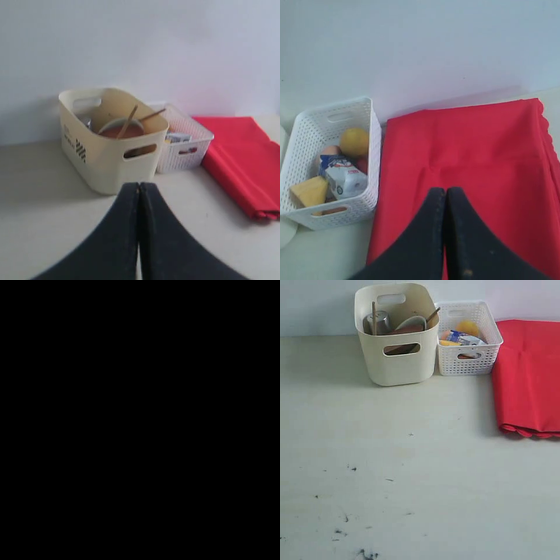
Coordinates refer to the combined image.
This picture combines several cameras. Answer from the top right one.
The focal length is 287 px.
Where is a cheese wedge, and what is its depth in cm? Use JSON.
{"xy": [310, 191], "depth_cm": 44.6}
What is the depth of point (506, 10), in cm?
45.4
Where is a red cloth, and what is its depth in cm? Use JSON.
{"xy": [480, 158], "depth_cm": 49.9}
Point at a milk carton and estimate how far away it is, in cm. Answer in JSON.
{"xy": [343, 176], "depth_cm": 44.3}
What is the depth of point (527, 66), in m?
0.545
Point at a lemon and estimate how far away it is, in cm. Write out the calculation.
Position in the image: (353, 142)
Endpoints: (353, 157), (354, 128)
Apparent size = √((354 - 353)² + (157 - 128)²) = 29 px
Real size ≈ 5.4 cm
Depth = focal length × real size / apparent size = 287 × 5.4 / 29 = 53.4 cm
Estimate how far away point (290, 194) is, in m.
0.453
